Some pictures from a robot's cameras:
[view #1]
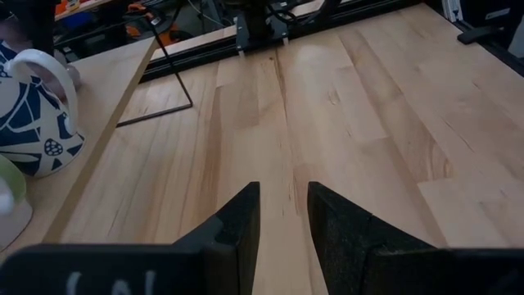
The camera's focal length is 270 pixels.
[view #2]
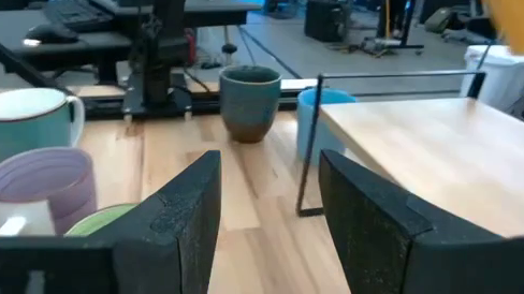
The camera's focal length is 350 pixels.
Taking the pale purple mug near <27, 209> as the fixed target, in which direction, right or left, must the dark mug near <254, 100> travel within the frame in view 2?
Left
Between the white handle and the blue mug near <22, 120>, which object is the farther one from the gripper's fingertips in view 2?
The white handle
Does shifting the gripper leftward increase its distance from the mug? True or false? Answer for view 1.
False
